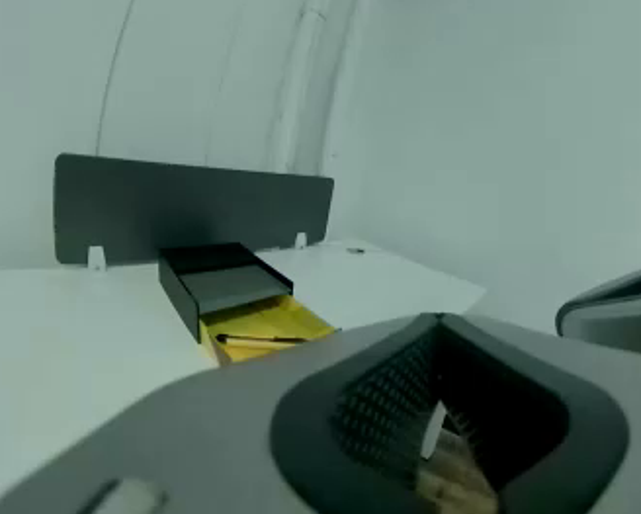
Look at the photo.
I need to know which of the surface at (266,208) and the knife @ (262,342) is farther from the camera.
the surface at (266,208)
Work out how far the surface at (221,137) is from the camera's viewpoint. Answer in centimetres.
89cm
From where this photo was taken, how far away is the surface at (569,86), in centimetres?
58cm
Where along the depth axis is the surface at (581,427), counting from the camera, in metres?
0.04m
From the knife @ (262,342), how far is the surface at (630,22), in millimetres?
1335mm
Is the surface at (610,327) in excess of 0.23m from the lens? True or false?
false
